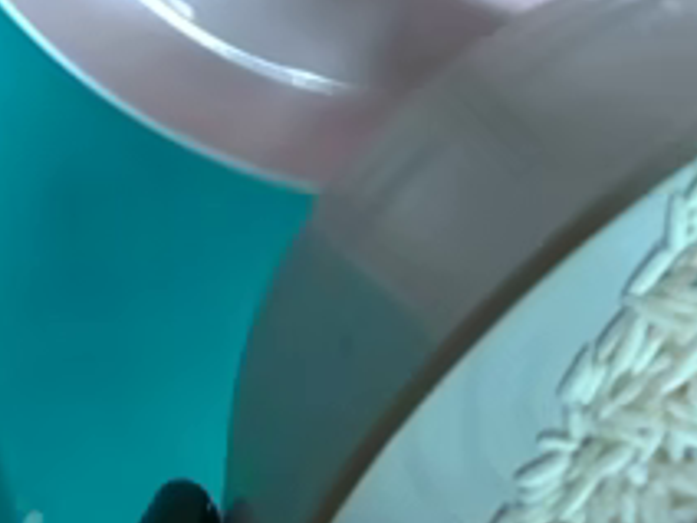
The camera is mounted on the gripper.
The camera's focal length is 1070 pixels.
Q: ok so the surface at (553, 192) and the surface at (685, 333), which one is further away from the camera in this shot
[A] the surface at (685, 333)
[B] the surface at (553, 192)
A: [A] the surface at (685, 333)
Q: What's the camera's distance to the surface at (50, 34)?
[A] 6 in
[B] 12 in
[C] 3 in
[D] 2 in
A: [A] 6 in
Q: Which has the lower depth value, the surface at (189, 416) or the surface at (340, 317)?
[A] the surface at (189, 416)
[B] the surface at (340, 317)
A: [B] the surface at (340, 317)
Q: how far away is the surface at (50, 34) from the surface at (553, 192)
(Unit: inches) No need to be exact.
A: 4 in
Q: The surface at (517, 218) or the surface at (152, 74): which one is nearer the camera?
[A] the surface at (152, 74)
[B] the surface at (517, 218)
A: [B] the surface at (517, 218)
